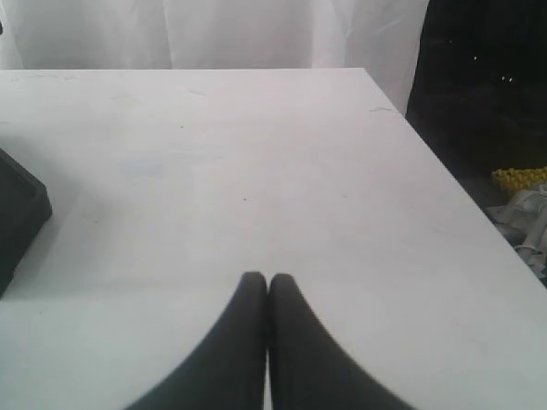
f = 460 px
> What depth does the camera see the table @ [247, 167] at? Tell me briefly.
It's 47.7 centimetres away.
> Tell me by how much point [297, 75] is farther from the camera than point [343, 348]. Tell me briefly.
Depth difference is 41.0 centimetres.
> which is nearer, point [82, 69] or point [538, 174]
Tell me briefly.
Point [82, 69] is closer.
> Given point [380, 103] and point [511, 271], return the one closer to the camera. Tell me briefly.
Point [511, 271] is nearer.
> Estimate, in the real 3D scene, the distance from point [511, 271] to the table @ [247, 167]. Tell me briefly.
About 25.6 centimetres, straight-line.
